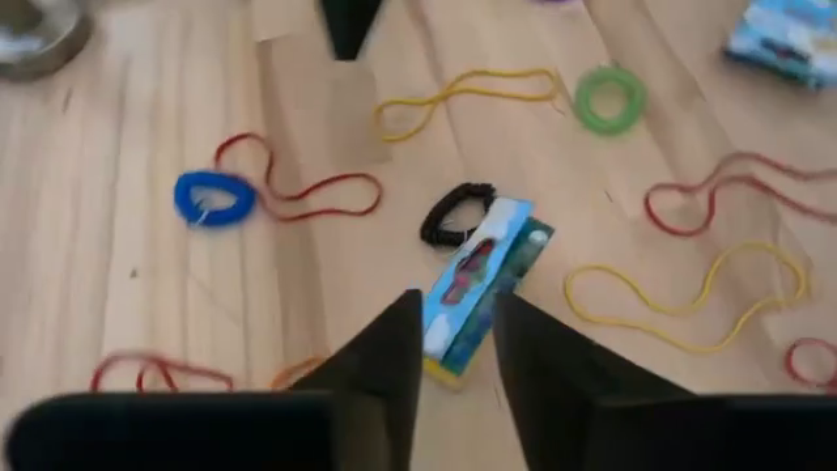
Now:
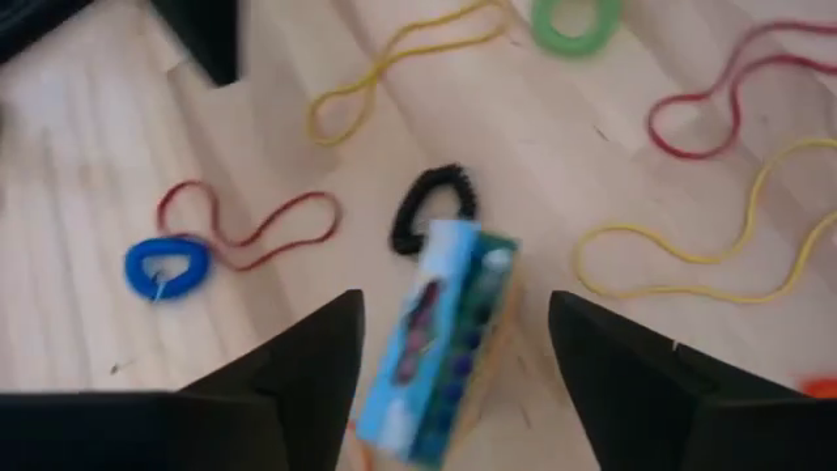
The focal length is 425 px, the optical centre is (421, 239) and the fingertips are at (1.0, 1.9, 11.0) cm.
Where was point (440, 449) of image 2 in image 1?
[465, 359]
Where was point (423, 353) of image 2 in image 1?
[468, 287]
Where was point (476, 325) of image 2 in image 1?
[513, 276]
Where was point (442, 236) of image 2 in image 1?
[504, 209]
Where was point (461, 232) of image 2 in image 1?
[519, 209]
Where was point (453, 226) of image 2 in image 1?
[514, 204]
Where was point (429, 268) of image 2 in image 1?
[486, 230]
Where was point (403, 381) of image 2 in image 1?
[449, 303]
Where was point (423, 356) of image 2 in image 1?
[468, 289]
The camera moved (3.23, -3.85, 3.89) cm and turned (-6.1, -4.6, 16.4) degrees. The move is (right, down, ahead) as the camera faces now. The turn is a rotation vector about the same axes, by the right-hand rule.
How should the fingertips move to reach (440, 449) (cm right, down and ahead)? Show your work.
Same point in image 1: (465, 359)
Lens distortion: small
Corrected for the turn = (465, 359) rotated by (6.1, 4.6, -16.4) degrees = (524, 291)
Disparity in y = 291 − 449 = -158 px
Pixels from centre = 291 − 239 = 52 px
Depth = (focal length × move down − pixels from centre × move ahead) / disparity = (425 × (-3.85) − 52 × 3.89) / (-158) = (-1636.25 − 202.28) / (-158) = -1838.53 / (-158) = 11.6 cm
Right of the camera = (x − centre x) × depth / focal length = (440 − 421) × 11.6 / 425 = 0.5 cm
Down from the camera = (y − centre y) × depth / focal length = (449 − 239) × 11.6 / 425 = 5.7 cm
Offset = (right, down, depth) − fingertips = (0.5, 5.7, 11.6) − (1.0, 1.9, 11.0) = (-0.5, 3.8, 0.6) cm
Between the fingers? no
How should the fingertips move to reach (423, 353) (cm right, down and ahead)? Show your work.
Same point in image 1: (468, 287)
Lens distortion: small
Corrected for the turn = (468, 287) rotated by (6.1, 4.6, -16.4) degrees = (508, 222)
Disparity in y = 222 − 353 = -131 px
Pixels from centre = 222 − 239 = -17 px
Depth = (focal length × move down − pixels from centre × move ahead) / disparity = (425 × (-3.85) − (-17) × 3.89) / (-131) = (-1636.25 − (-66.13)) / (-131) = -1570.12 / (-131) = 12.0 cm
Right of the camera = (x − centre x) × depth / focal length = (423 − 421) × 12.0 / 425 = 0.1 cm
Down from the camera = (y − centre y) × depth / focal length = (353 − 239) × 12.0 / 425 = 3.2 cm
Offset = (right, down, depth) − fingertips = (0.1, 3.2, 12.0) − (1.0, 1.9, 11.0) = (-0.9, 1.3, 1.0) cm
Between the fingers? maybe
